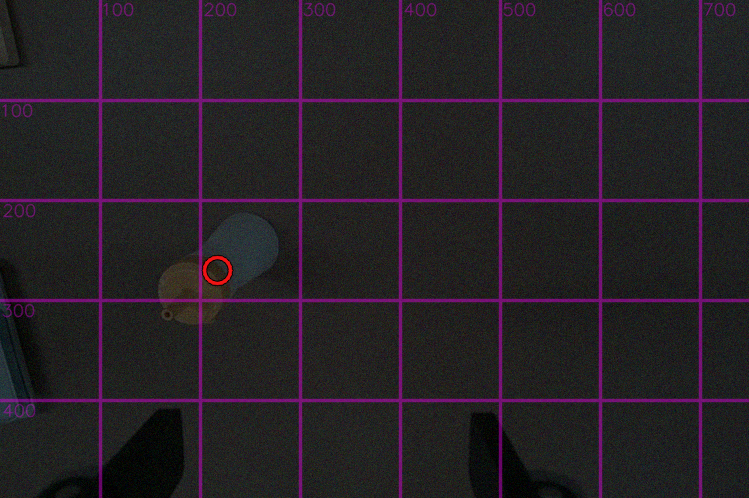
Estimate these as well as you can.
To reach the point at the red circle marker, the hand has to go left.
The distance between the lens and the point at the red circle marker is 0.391 meters.
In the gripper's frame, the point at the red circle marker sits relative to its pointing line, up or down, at 0.013 meters up.
